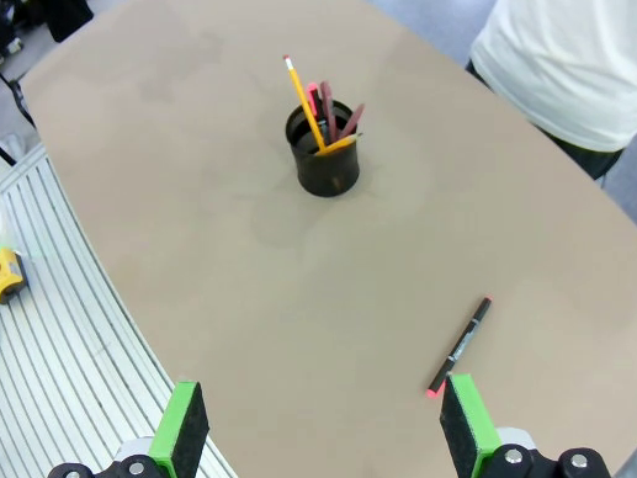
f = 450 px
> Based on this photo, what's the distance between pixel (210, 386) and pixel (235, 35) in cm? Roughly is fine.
58 centimeters.
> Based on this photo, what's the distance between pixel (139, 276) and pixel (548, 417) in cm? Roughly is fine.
54 centimeters.
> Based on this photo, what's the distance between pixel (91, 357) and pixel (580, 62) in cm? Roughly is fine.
90 centimeters.
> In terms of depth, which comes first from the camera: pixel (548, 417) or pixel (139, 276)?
Pixel (548, 417).
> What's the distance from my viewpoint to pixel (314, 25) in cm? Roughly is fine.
71 centimeters.
